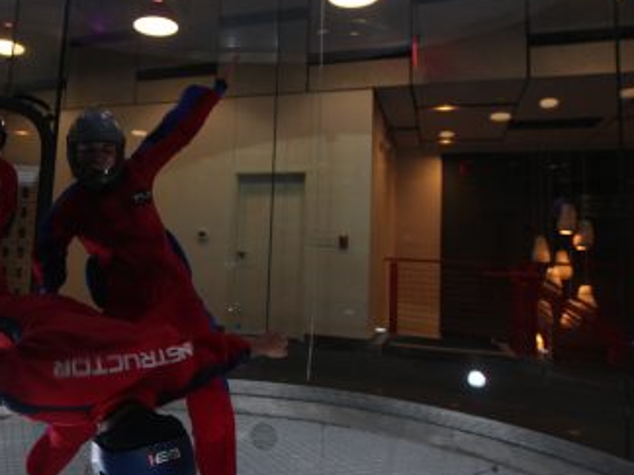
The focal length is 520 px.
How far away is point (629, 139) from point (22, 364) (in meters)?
10.7

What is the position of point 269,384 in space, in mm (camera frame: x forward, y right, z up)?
(4775, -478, -1313)

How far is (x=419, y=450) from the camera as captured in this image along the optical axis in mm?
3877

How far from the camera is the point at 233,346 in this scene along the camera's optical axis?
1.41 metres

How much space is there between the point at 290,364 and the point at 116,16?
4.91 m

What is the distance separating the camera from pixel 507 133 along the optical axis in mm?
10596

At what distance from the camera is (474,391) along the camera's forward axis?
5.58 meters

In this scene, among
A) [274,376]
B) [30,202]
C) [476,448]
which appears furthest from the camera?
[274,376]

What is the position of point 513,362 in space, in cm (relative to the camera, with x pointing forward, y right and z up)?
(767, 247, -162)

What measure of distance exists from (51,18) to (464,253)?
924 centimetres

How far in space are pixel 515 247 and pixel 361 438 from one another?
8070 mm

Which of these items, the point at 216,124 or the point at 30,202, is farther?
the point at 216,124

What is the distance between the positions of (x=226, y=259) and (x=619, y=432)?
3.79 metres

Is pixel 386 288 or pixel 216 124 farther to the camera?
pixel 386 288

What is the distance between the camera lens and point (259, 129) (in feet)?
20.3

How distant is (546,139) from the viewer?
10718mm

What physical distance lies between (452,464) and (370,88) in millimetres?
5531

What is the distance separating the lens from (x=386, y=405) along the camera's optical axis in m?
4.74

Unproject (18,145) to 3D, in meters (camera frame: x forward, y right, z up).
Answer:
(2.23, -1.44, 0.44)

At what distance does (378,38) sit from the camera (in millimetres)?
7599

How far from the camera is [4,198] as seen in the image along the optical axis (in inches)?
74.8

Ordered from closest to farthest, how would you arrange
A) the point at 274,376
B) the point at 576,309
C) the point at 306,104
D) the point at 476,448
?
the point at 476,448 → the point at 274,376 → the point at 306,104 → the point at 576,309

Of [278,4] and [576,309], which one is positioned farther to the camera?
[576,309]
